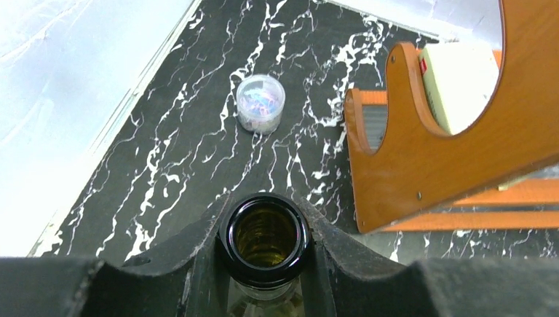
Operator: Is the point at [283, 24] or is the point at [431, 185] the farther one from the camera?
Robot: The more distant is the point at [283, 24].
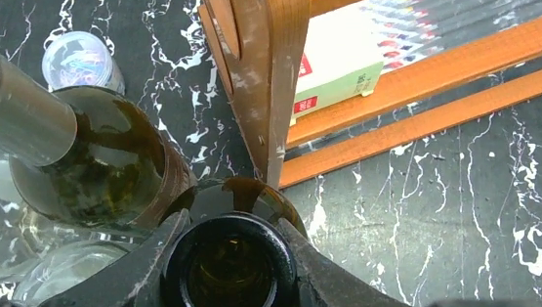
Operator: Is the point at [117, 194] or is the point at [181, 87] the farther one from the camera?
Robot: The more distant is the point at [181, 87].
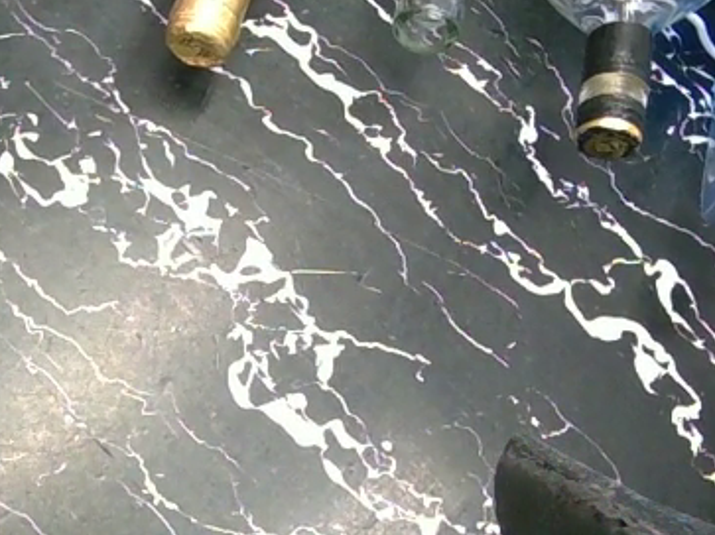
Operator: Is the point at [658, 240] or is the point at [81, 518] the farther one from the camera?
Robot: The more distant is the point at [658, 240].
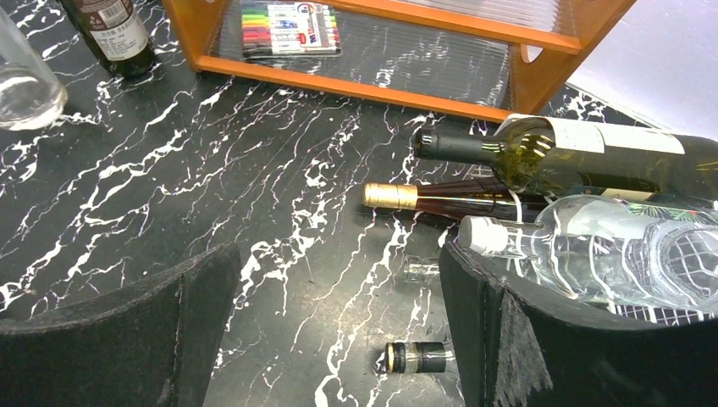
Operator: Is the point at [453, 310] or is the point at [97, 323] the farther one from the camera?
Robot: The more distant is the point at [453, 310].
